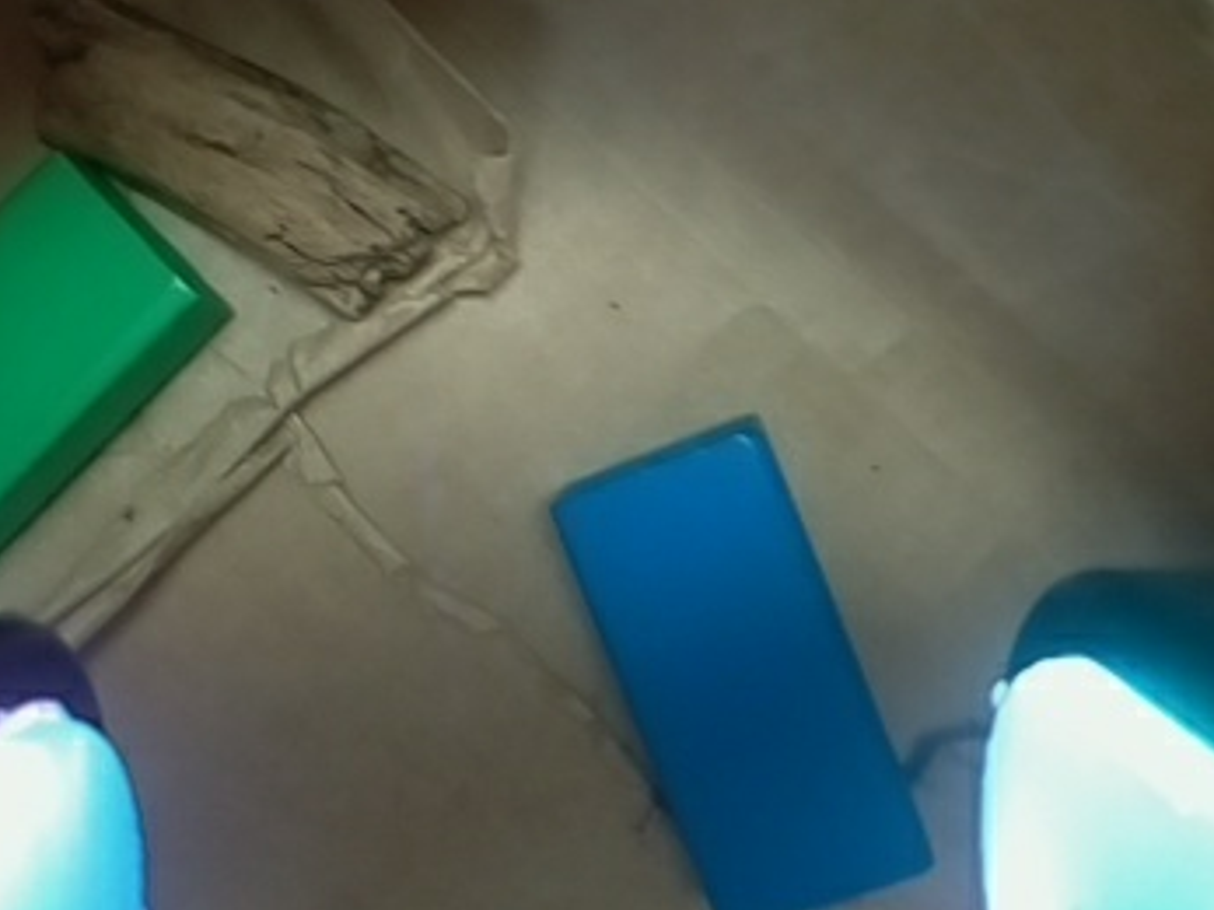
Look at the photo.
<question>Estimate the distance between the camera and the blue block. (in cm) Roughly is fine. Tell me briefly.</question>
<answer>Somewhere near 15cm.</answer>
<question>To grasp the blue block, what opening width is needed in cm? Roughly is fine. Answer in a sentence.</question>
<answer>It's about 3cm across.</answer>
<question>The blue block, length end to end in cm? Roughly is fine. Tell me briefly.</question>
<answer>About 6cm, I think.</answer>
